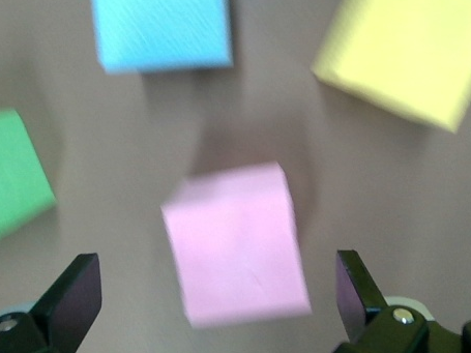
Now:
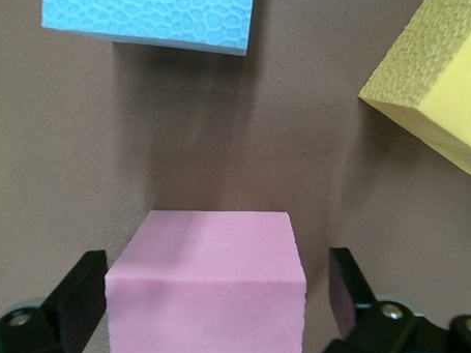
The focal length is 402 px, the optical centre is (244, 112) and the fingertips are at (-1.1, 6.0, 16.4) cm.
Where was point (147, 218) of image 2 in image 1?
[183, 183]
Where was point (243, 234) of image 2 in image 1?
[248, 178]
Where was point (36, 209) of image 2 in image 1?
[106, 195]
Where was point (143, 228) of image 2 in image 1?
[182, 188]
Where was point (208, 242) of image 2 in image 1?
[226, 187]
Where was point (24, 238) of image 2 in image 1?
[101, 216]
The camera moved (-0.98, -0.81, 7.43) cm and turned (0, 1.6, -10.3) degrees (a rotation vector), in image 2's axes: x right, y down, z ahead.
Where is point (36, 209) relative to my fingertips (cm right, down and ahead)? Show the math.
In image 1: (106, 195)
Lens distortion: small
With the camera's turn undone = (106, 195) rotated by (0, -1.6, 10.3) degrees = (81, 169)
Parallax in x = 81 - 36 = 45 px
Pixels from centre = 81 - 244 = -163 px
Depth = (focal length * move right - pixels from centre * move ahead) / parallax = (402 * (-0.98) - (-163) * 7.43) / 45 = (-393.96 - (-1211.09)) / 45 = 817.13 / 45 = 18.2 cm
Right of the camera = (x - centre x) * depth / focal length = (36 - 244) * 18.2 / 402 = -9.4 cm
Down from the camera = (y - centre y) * depth / focal length = (209 - 112) * 18.2 / 402 = 4.4 cm
Offset = (right, down, depth) - fingertips = (-9.4, 4.4, 18.2) - (-1.1, 6.0, 16.4) = (-8.3, -1.6, 1.8) cm
Between the fingers? no
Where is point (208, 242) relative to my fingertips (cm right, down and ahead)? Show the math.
In image 1: (226, 187)
Lens distortion: small
With the camera's turn undone = (226, 187) rotated by (0, -1.6, 10.3) degrees = (202, 182)
Parallax in y = 182 - 242 = -60 px
Pixels from centre = 182 - 112 = 70 px
Depth = (focal length * move down - pixels from centre * move ahead) / parallax = (402 * (-0.81) - 70 * 7.43) / (-60) = (-325.62 - 520.1) / (-60) = -845.72 / (-60) = 14.1 cm
Right of the camera = (x - centre x) * depth / focal length = (208 - 244) * 14.1 / 402 = -1.3 cm
Down from the camera = (y - centre y) * depth / focal length = (242 - 112) * 14.1 / 402 = 4.6 cm
Offset = (right, down, depth) - fingertips = (-1.3, 4.6, 14.1) - (-1.1, 6.0, 16.4) = (-0.2, -1.4, -2.3) cm
Between the fingers? maybe
